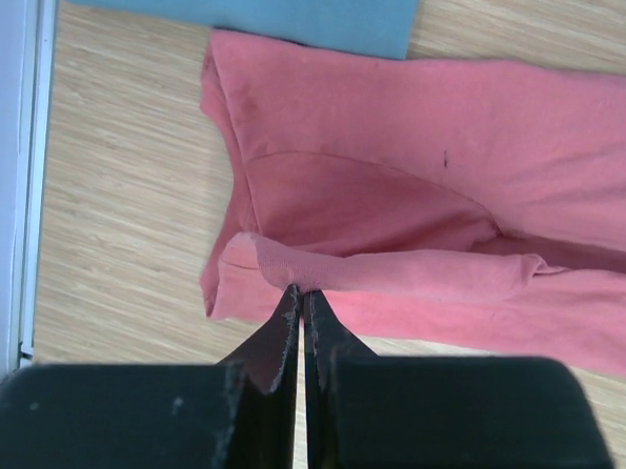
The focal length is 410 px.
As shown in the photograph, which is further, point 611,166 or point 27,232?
point 27,232

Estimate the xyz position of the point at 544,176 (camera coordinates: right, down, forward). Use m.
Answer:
(0.177, -0.045, 0.314)

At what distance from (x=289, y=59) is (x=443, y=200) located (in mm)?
159

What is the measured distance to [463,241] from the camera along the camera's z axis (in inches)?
13.09

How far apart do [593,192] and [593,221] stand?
23mm

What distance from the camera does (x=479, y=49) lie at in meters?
0.301

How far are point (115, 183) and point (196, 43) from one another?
0.141 m

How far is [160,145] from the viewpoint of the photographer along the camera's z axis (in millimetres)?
353

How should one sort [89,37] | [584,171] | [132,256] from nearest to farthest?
[584,171] → [89,37] → [132,256]

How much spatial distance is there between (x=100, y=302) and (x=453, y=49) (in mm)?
389

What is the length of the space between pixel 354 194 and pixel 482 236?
0.358 ft

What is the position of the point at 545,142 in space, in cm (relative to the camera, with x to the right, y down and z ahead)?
(17.3, -6.8, 30.6)

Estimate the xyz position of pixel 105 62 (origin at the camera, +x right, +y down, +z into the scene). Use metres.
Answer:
(-0.170, -0.141, 0.339)

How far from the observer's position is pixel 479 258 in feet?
0.942

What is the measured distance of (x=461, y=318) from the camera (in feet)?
1.160

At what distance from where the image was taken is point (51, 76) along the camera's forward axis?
13.77 inches

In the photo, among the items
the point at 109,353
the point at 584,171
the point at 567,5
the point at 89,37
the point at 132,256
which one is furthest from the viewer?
the point at 109,353

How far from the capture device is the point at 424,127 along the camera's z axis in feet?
1.037

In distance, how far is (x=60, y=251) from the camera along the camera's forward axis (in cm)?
39.7

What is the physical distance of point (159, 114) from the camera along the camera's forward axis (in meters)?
0.346

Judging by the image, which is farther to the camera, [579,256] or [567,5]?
[579,256]

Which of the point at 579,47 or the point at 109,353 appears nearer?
the point at 579,47

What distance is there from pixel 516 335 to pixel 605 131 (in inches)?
6.92
